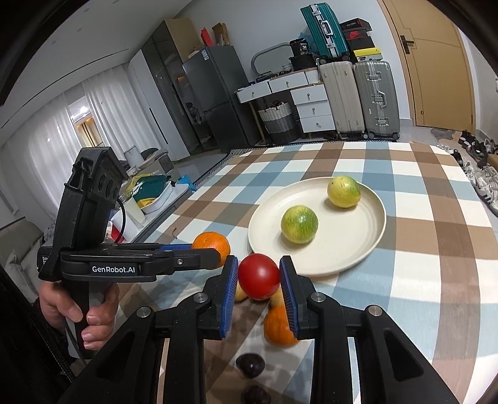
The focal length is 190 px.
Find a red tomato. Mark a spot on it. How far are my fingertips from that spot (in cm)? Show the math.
Where the fingertips would meet: at (259, 267), depth ≈ 12.9 cm
Red tomato: at (259, 276), depth ≈ 11.6 cm
Forward = object depth - fingertip depth = 11.6 - 12.9 = -1.3 cm
Right of the fingertips ≈ 0.0 cm
Down from the fingertips ≈ 0.2 cm
Distance = sqrt(forward^2 + right^2 + down^2) = sqrt((-1.3)^2 + 0.0^2 + 0.2^2) = 1.3 cm
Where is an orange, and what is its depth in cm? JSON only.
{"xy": [210, 242], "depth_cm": 18.6}
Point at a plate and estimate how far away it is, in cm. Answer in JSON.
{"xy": [349, 242], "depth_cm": 22.6}
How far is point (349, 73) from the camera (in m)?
1.159
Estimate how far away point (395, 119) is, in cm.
119.7
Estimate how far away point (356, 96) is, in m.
1.279
